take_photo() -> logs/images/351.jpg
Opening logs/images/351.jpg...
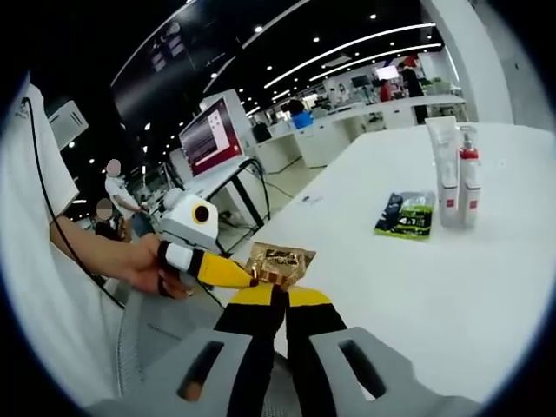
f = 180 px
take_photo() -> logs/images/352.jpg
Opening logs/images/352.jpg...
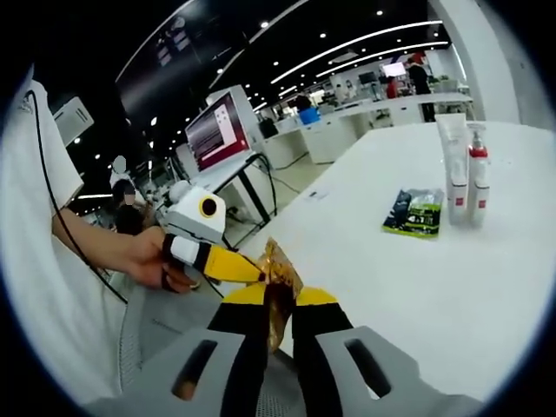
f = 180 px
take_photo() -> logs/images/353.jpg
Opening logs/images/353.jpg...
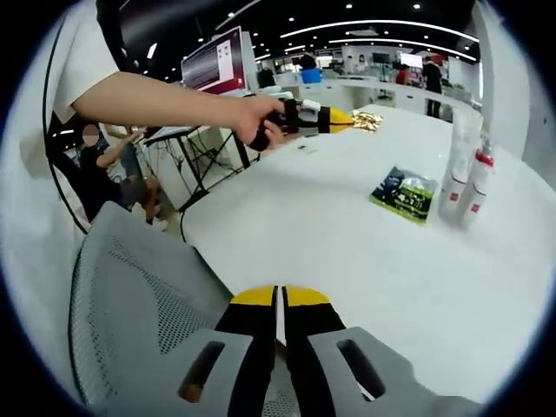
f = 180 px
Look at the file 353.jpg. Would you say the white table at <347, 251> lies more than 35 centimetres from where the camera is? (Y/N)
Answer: N.
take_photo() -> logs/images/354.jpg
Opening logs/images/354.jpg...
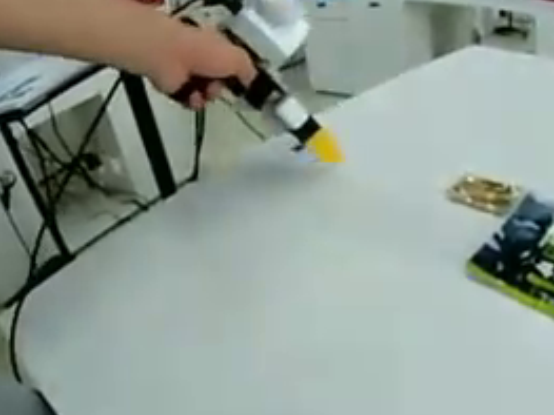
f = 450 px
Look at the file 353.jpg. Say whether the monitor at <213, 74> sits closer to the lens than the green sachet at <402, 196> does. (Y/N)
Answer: N.
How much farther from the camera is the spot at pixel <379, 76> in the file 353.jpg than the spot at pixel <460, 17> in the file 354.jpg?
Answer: 76.6 centimetres.
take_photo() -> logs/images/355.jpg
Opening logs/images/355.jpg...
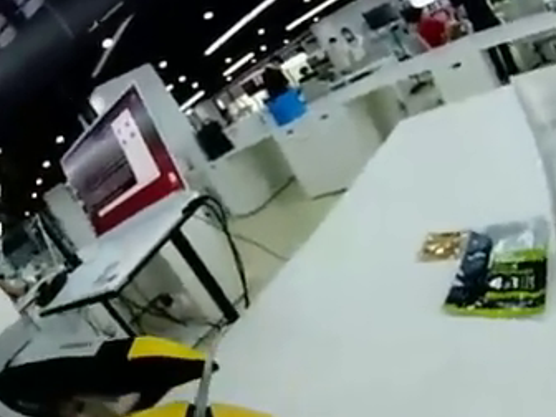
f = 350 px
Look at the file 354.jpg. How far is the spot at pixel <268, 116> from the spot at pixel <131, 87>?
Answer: Approx. 36.8 centimetres.
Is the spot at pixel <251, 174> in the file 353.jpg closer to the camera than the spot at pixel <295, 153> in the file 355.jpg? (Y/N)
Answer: Y.
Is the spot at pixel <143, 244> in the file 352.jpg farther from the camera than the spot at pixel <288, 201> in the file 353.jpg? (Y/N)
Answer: N.
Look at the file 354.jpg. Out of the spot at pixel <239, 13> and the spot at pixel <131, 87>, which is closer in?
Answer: The spot at pixel <239, 13>.
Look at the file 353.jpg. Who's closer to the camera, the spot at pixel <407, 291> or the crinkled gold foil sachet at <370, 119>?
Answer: The spot at pixel <407, 291>.
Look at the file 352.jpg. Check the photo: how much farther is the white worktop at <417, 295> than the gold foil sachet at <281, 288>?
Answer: Approx. 5.8 centimetres.
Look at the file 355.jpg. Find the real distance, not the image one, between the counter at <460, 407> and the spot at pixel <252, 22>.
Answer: Approx. 606.0 centimetres.
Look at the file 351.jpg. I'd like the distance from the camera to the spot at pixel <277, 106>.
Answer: Approx. 486.6 centimetres.
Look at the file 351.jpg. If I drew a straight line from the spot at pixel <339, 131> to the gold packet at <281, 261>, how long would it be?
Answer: Approx. 283.4 centimetres.
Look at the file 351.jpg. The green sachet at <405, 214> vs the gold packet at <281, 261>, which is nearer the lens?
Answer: The gold packet.
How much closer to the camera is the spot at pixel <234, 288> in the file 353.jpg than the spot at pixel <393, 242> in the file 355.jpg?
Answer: 27.4 centimetres.
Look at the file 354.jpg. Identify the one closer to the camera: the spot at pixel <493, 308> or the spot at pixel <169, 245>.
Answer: The spot at pixel <493, 308>.
